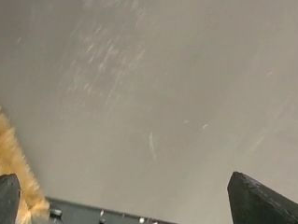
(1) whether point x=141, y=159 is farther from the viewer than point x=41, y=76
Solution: yes
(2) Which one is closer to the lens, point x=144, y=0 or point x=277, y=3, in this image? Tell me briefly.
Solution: Closer: point x=144, y=0
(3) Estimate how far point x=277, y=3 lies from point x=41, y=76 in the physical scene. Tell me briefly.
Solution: Best guess: 18.8 cm.
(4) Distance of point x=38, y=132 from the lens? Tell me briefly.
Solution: 25.3 cm from the camera.
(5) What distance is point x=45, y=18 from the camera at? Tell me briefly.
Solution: Around 22.2 cm.
